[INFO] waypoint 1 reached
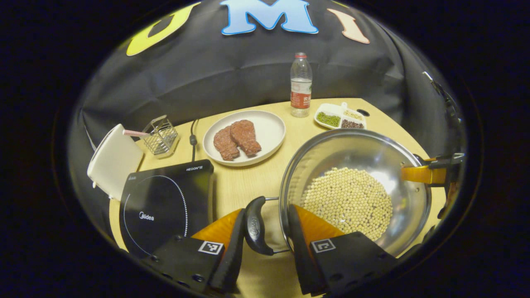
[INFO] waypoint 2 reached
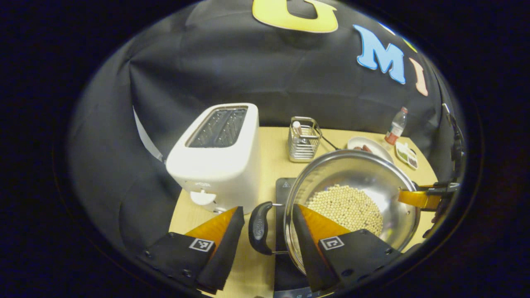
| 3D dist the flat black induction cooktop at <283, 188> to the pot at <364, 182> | 17.6 cm |
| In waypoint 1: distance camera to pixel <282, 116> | 40.5 cm |
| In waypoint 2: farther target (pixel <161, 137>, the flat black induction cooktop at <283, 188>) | pixel <161, 137> |
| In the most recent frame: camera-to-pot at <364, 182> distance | 21.1 cm |
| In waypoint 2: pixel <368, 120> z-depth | 47.0 cm |
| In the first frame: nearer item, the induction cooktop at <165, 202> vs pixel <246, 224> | pixel <246, 224> |
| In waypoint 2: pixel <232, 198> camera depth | 18.5 cm |
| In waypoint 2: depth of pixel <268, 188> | 31.7 cm |
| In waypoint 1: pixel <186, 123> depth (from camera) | 47.0 cm |
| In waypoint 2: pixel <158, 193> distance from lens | 35.3 cm |
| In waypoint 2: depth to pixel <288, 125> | 51.9 cm |
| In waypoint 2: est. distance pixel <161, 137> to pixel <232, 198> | 57.4 cm |
